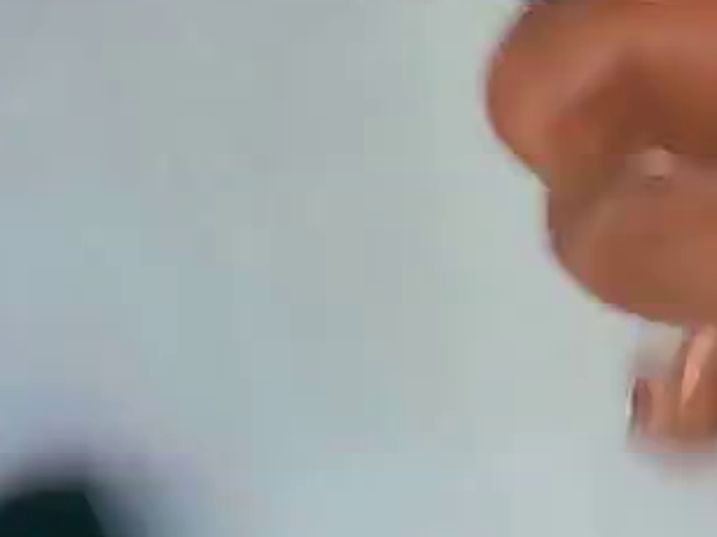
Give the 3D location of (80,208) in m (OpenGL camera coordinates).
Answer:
(-0.093, 0.020, -0.363)

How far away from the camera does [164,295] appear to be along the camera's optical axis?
352mm

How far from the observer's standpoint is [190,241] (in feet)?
1.169

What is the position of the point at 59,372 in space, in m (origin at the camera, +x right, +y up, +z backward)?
(-0.095, -0.033, -0.348)

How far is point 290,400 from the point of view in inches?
13.33

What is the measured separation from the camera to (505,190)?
35.0 centimetres

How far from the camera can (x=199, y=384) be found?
13.50 inches

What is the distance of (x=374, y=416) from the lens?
33.4 cm

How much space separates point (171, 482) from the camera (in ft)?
1.100

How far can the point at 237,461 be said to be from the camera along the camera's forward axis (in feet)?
1.099

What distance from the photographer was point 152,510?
1.093 feet

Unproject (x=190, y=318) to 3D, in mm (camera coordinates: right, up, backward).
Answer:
(-54, -16, -349)
